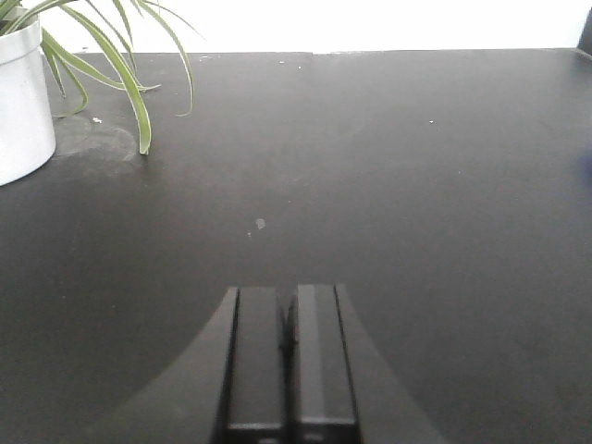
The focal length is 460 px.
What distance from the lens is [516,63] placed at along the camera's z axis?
2.297 feet

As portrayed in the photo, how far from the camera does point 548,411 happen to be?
24.1 centimetres

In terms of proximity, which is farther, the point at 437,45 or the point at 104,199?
the point at 437,45

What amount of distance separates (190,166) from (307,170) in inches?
4.67

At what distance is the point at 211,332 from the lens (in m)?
0.097

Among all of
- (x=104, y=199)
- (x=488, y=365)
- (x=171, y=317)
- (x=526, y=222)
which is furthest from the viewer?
(x=104, y=199)

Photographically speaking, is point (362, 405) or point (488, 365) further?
point (488, 365)

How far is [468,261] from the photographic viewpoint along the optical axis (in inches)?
13.29

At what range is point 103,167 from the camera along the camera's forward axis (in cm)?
45.7

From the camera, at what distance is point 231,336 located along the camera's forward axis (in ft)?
0.314

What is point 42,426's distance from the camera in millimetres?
237

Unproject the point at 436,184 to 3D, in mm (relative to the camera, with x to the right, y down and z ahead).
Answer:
(139, -17, 424)

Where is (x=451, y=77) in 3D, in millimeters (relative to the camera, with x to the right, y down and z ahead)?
(238, -180, 657)

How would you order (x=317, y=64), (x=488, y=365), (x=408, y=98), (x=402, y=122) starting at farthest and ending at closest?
(x=317, y=64) > (x=408, y=98) > (x=402, y=122) > (x=488, y=365)

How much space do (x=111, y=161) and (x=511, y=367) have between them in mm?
394

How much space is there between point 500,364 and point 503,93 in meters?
0.442

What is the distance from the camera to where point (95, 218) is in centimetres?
38.7

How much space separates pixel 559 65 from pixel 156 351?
71.1 cm

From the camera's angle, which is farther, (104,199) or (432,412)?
(104,199)

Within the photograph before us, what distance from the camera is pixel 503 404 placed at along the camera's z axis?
24.4 centimetres

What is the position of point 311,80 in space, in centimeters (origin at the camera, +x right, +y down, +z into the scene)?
(3.6, -17.7, 65.8)

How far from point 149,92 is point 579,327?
552 millimetres

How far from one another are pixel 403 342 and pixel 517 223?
0.166 meters
